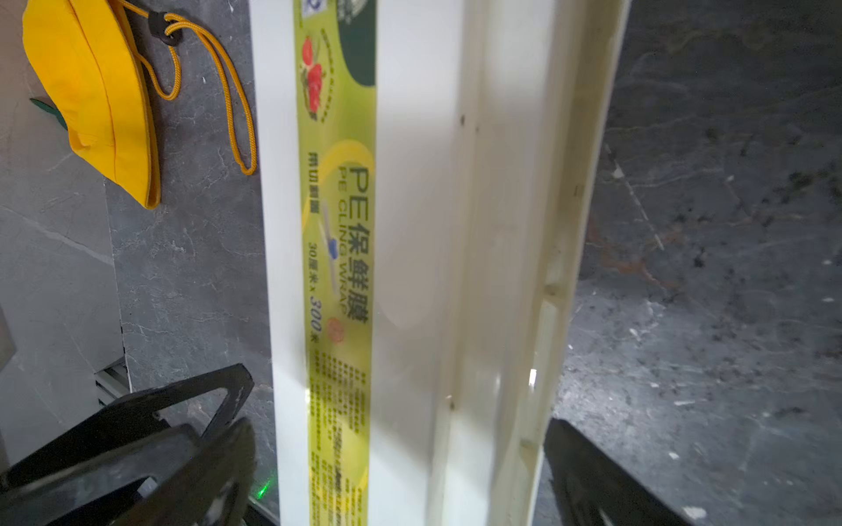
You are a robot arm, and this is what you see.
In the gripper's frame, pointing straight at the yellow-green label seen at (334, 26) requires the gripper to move up.
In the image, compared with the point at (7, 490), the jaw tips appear higher.
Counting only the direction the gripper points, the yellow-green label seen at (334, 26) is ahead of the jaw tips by 1 in.
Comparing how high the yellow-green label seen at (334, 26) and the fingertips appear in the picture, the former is higher.
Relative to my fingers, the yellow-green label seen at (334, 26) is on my left.
